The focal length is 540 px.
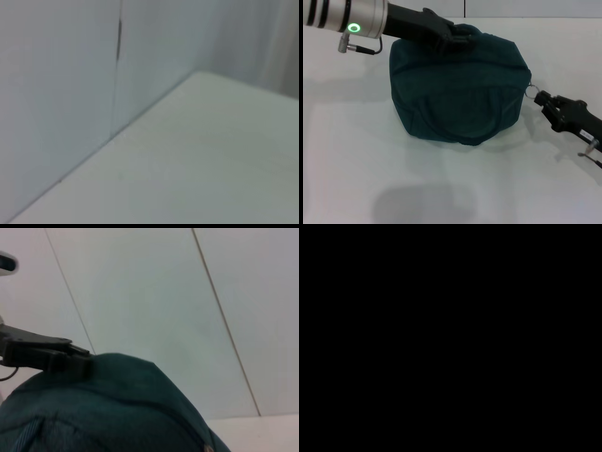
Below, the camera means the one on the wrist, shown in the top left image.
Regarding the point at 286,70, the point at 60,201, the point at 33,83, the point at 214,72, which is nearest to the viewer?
the point at 33,83

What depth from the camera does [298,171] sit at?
660 millimetres

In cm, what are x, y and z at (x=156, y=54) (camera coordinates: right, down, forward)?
(0.9, -7.1, 68.0)

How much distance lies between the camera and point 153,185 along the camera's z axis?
0.60m

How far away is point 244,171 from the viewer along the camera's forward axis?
0.65 metres

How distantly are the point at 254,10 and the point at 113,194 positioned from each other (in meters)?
0.57

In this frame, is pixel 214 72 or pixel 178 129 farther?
pixel 214 72

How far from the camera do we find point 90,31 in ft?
1.69

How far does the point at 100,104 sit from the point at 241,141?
0.707 ft

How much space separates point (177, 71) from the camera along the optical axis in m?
0.77

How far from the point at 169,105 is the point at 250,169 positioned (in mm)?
165

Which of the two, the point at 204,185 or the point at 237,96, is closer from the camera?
the point at 204,185

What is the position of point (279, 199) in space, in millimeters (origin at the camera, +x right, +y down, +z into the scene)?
(148, 99, 606)

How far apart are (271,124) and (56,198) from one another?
34.4 cm

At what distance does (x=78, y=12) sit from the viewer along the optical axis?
48.5 centimetres

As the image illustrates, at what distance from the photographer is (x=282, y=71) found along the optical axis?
147.6cm

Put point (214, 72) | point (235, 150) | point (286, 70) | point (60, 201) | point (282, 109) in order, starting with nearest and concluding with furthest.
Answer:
point (60, 201) < point (235, 150) < point (282, 109) < point (214, 72) < point (286, 70)

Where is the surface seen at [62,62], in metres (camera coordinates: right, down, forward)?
(-0.077, -0.043, 0.492)

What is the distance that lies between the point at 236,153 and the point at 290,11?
729 millimetres

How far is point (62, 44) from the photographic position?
48.1 cm

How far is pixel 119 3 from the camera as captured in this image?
0.54 meters

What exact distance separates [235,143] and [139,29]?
0.664 feet

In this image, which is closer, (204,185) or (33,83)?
(33,83)
